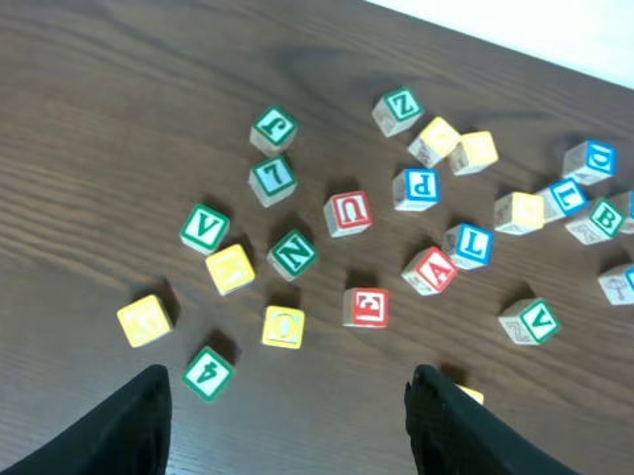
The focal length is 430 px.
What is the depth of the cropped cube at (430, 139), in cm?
38.1
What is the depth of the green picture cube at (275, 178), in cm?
36.0
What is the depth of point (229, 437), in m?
0.339
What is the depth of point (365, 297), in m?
0.348
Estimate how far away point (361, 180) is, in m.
0.402
